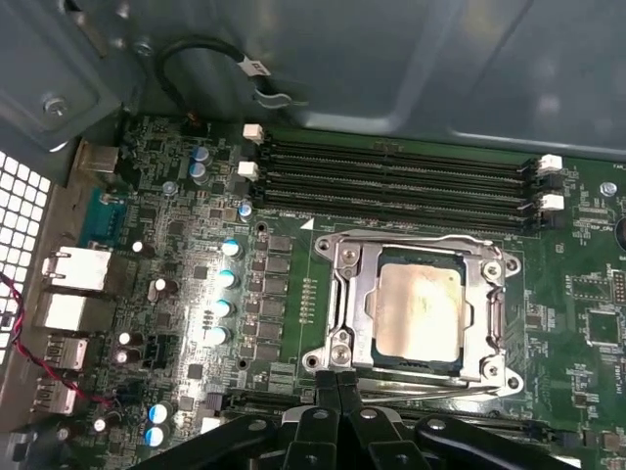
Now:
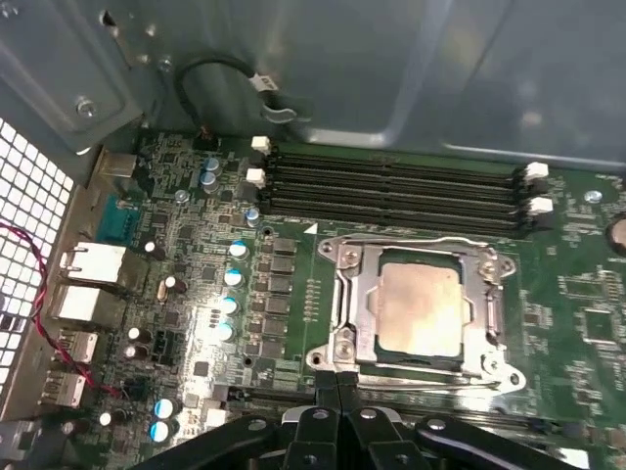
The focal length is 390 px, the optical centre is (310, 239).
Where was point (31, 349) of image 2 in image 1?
[17, 362]
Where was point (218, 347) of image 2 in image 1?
[212, 349]
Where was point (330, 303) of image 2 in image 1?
[326, 304]
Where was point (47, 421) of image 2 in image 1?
[41, 428]
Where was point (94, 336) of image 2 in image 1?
[83, 342]
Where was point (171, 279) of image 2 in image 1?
[161, 281]
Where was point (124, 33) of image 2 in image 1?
[92, 17]
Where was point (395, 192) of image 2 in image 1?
[397, 184]
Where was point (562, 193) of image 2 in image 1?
[575, 185]
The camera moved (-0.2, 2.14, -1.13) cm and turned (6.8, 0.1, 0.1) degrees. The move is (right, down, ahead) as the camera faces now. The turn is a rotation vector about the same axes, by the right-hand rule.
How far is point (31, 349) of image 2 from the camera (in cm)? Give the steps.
Match in image 1: (17, 362)
Lens distortion: small
With the camera's turn undone = (17, 362) rotated by (-6.8, -0.1, -0.1) degrees = (3, 416)
Parallax in y = 416 - 349 = 67 px
Pixels from centre = 416 - 239 = 177 px
Depth = (focal length * move down - pixels from centre * move ahead) / parallax = (390 * 2.14 - 177 * (-1.13)) / 67 = (834.6 - (-200.01)) / 67 = 1034.61 / 67 = 15.4 cm
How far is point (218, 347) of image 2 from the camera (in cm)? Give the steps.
Match in image 1: (212, 349)
Lens distortion: small
With the camera's turn undone = (212, 349) rotated by (-6.8, -0.1, -0.1) degrees = (207, 401)
Parallax in y = 401 - 347 = 54 px
Pixels from centre = 401 - 239 = 162 px
Depth = (focal length * move down - pixels from centre * move ahead) / parallax = (390 * 2.14 - 162 * (-1.13)) / 54 = (834.6 - (-183.06)) / 54 = 1017.66 / 54 = 18.8 cm
